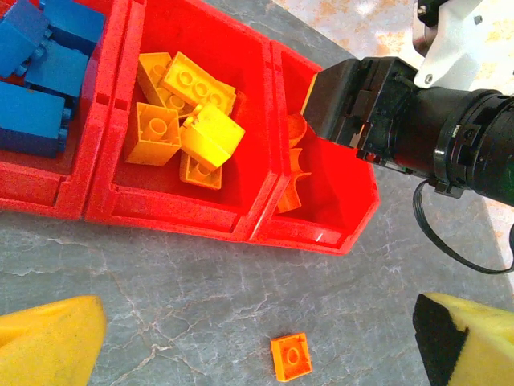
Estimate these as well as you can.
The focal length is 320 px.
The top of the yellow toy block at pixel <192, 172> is 1 inch above the table.
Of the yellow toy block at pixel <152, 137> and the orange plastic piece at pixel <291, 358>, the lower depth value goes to the yellow toy block.
